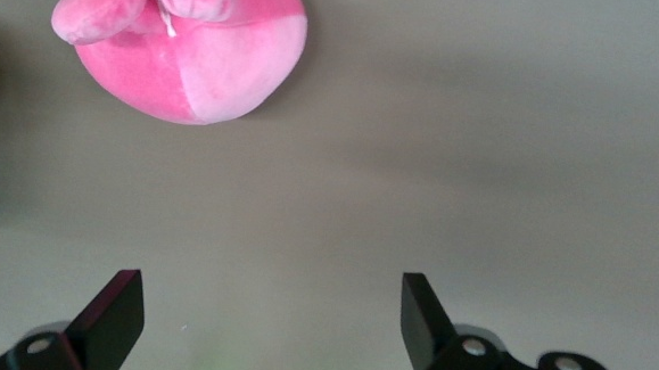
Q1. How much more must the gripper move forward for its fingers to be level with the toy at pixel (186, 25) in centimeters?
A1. 14.2 cm.

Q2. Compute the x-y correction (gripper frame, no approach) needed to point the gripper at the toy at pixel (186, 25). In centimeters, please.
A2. Left: 6.8 cm, then up: 10.9 cm.

